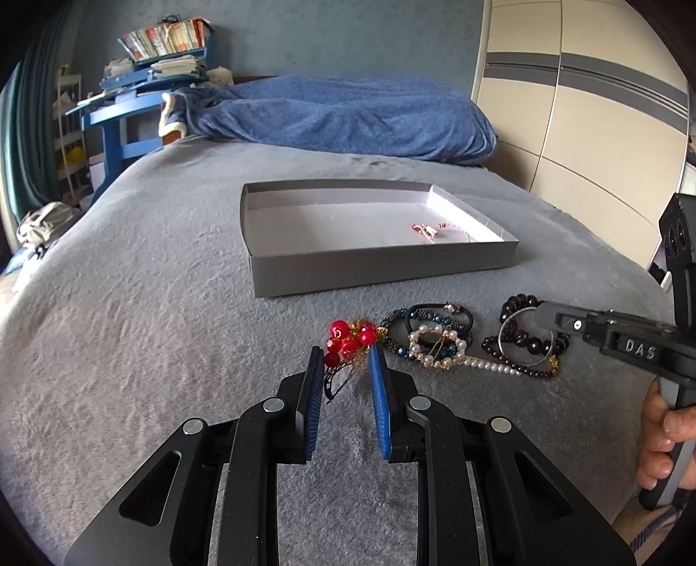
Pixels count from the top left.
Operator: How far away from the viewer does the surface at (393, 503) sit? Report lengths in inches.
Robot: 3.5 in.
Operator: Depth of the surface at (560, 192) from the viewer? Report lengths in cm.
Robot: 107.7 cm.
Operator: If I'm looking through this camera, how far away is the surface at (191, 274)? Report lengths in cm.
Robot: 20.6 cm.
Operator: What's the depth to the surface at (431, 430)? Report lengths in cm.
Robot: 6.2 cm.
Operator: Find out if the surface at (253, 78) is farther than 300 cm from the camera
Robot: No.
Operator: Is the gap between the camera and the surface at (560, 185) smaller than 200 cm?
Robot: Yes.
